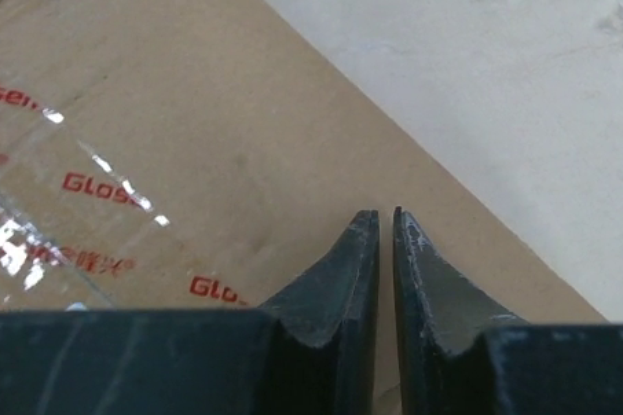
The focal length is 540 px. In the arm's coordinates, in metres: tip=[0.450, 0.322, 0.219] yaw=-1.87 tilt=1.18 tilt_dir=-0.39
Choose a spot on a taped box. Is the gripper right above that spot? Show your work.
Taped box: pixel (150, 147)
Spot straight below the gripper: (315, 275)
Offset right in the picture ≈ -0.065 m
Offset up in the picture ≈ 0.020 m
Picture right, in the arm's axes = (cos(yaw), sin(yaw)) = (cos(-1.87), sin(-1.87)) = (-0.295, -0.956)
Picture up, in the arm's axes = (-sin(yaw), cos(yaw)) = (0.956, -0.295)
Move = offset right × picture right + offset up × picture up = -0.065 × (-0.295, -0.956) + 0.020 × (0.956, -0.295) = (0.038, 0.056) m
Target = tip + move = (0.450, 0.322) + (0.038, 0.056) = (0.488, 0.378) m
Length of the move = √(0.038² + 0.056²) = 0.068 m
Lined up (within 0.02 m)? 0.068 ≥ 0.02, so no
